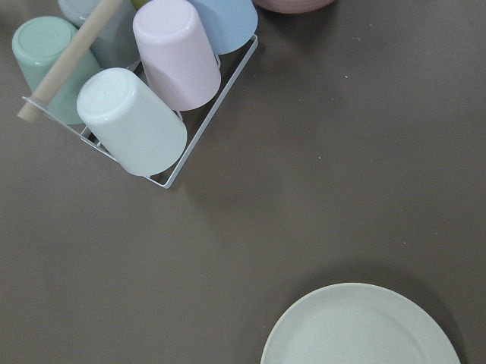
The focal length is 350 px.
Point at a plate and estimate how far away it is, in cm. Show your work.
Position in the image: (345, 322)
Opposite edges: (276, 323), (436, 323)
Size in the image = 436 - 276 = 160 px
Actual size ≈ 16.2 cm
Distance = focal length * actual size / size in the image = 350 * 16.2 / 160 = 35.4 cm
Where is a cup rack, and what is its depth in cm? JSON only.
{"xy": [164, 180], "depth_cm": 43.6}
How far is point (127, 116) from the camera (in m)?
0.29
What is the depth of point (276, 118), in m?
0.44
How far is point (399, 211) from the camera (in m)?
0.40
